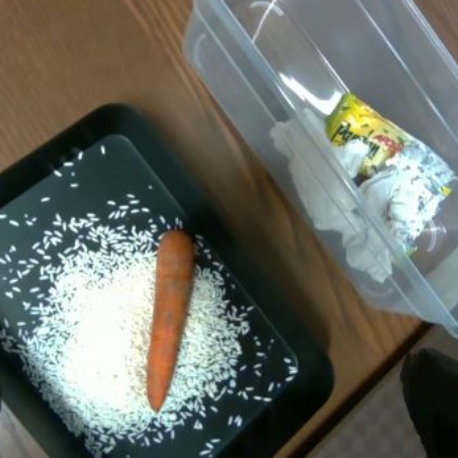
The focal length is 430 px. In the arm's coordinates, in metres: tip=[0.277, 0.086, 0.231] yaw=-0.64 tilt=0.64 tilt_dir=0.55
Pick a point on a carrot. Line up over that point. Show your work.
Carrot: pixel (176, 252)
Going straight down, the gripper lands at: (112, 306)
Offset right in the image ≈ 0.042 m
Offset up in the image ≈ 0.040 m
Image right, in the arm's axes = (cos(yaw), sin(yaw)) = (cos(-0.64), sin(-0.64)) = (0.802, -0.597)
Image up, in the arm's axes = (-sin(yaw), cos(yaw)) = (0.597, 0.802)
Move = offset right × image right + offset up × image up = 0.042 × (0.802, -0.597) + 0.040 × (0.597, 0.802) = (0.058, 0.007) m
Target = tip + move = (0.277, 0.086) + (0.058, 0.007) = (0.335, 0.093) m
Length of the move = √(0.058² + 0.007²) = 0.058 m
Lined up to begin with (within 0.02 m)? 0.058 ≥ 0.02, so no
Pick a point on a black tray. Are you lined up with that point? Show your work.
Black tray: pixel (114, 127)
Going straight down, the gripper lands at: (112, 306)
Offset right in the image ≈ -0.004 m
Offset up in the image ≈ 0.137 m
Image right, in the arm's axes = (cos(yaw), sin(yaw)) = (cos(-0.64), sin(-0.64)) = (0.802, -0.597)
Image up, in the arm's axes = (-sin(yaw), cos(yaw)) = (0.597, 0.802)
Move = offset right × image right + offset up × image up = -0.004 × (0.802, -0.597) + 0.137 × (0.597, 0.802) = (0.079, 0.112) m
Target = tip + move = (0.277, 0.086) + (0.079, 0.112) = (0.356, 0.198) m
Length of the move = √(0.079² + 0.112²) = 0.137 m
Lined up (within 0.02 m)? 0.137 ≥ 0.02, so no
